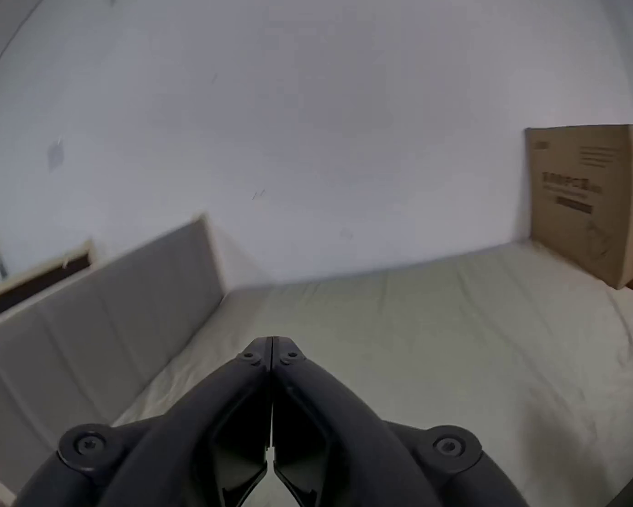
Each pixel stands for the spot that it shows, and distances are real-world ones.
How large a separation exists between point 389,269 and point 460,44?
1.039 metres

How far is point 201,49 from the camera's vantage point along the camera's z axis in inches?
32.30

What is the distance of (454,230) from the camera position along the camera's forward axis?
104.4cm

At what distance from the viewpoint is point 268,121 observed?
0.937 m

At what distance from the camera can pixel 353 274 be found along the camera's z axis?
112.5 cm

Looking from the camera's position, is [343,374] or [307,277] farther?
[307,277]

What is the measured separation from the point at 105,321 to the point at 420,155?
1191 millimetres

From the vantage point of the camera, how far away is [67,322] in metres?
0.368

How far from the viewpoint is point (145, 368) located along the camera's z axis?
582 millimetres

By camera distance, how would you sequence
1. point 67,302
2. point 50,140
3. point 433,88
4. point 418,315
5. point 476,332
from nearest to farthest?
point 67,302
point 476,332
point 418,315
point 433,88
point 50,140

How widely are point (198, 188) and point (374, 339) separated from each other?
3.037 ft

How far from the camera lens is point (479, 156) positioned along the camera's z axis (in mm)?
936

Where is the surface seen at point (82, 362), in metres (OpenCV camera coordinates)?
(-0.502, 0.268, 0.386)

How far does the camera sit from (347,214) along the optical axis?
41.26 inches

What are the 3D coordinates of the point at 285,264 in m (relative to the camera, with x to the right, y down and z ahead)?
(-0.135, 0.050, 1.133)

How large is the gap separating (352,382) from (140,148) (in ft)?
4.266

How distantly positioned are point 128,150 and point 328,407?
55.90 inches

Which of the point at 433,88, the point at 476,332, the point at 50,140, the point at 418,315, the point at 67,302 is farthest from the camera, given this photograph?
the point at 50,140

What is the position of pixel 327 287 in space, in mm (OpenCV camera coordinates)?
(45, 137, 1060)

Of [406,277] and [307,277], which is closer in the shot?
[406,277]

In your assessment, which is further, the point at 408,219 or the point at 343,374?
the point at 408,219

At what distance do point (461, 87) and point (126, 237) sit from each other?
178.5 cm

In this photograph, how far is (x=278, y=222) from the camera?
1.073 metres
